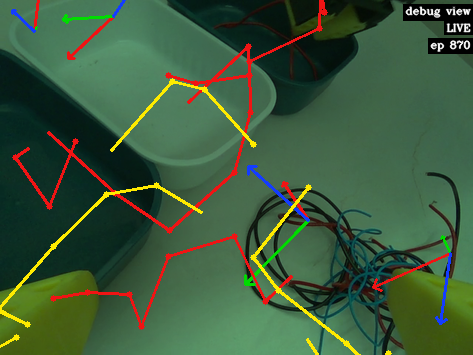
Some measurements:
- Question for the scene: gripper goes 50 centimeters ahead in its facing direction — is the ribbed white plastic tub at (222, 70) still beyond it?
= No.
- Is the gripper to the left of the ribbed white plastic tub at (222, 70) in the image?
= No.
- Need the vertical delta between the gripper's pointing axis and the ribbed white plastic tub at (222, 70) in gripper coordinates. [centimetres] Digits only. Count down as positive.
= -3.8
